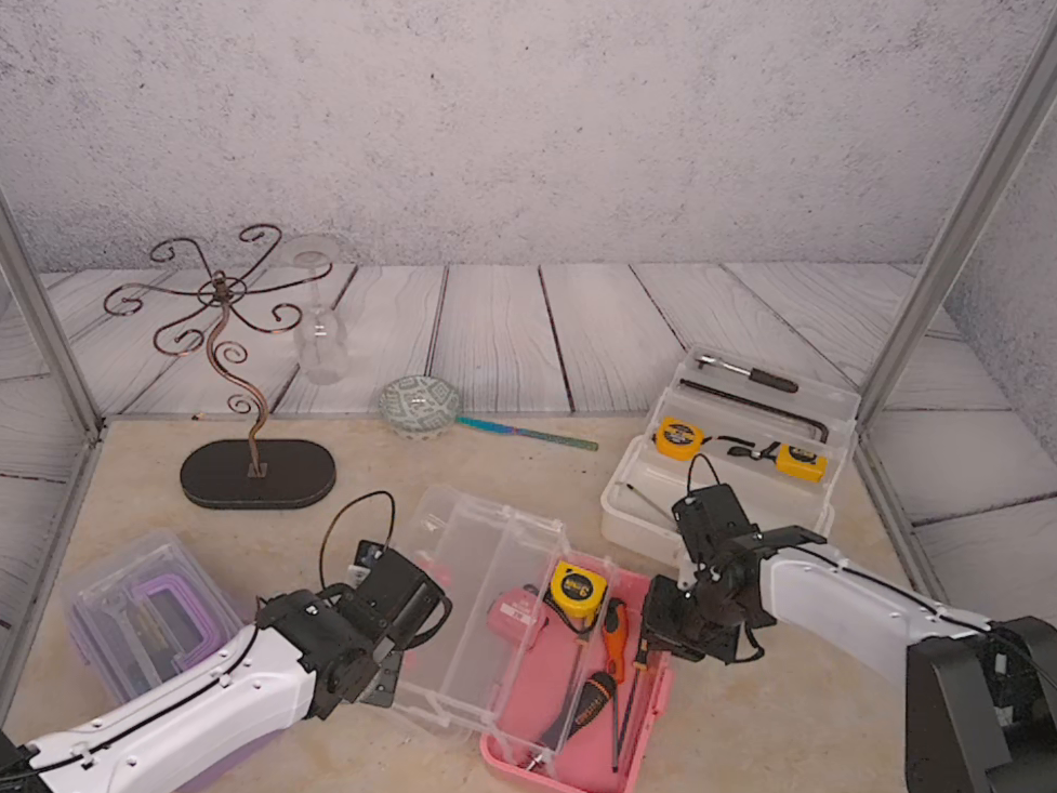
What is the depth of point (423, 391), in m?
1.225
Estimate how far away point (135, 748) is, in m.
0.474
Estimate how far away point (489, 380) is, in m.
1.224
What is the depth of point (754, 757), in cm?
89.7
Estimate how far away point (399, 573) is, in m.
0.659
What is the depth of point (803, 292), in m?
1.115
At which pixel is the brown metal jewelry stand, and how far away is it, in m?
(258, 473), 1.144 m
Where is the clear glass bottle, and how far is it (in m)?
(322, 343), 1.070 m
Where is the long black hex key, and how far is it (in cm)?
(823, 428), 106.2 cm
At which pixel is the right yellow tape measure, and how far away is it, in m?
(815, 471), 1.039 m
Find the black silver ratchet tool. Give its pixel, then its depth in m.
(702, 359), 1.138 m
